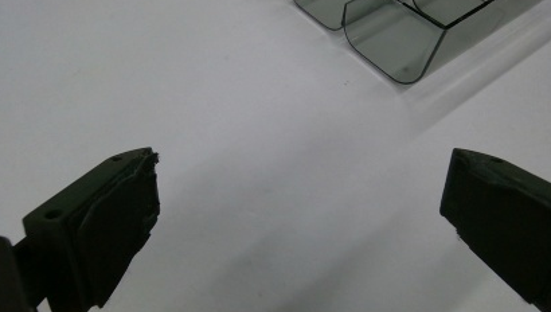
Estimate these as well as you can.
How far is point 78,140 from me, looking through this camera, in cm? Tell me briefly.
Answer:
I'd say 16.8 cm.
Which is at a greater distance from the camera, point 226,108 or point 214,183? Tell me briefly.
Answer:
Point 226,108 is more distant.
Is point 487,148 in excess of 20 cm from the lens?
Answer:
No
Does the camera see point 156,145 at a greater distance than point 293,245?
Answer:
Yes
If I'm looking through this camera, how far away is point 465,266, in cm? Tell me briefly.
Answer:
The depth is 12.2 cm.
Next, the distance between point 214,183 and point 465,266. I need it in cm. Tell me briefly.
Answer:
Approximately 12.0 cm.
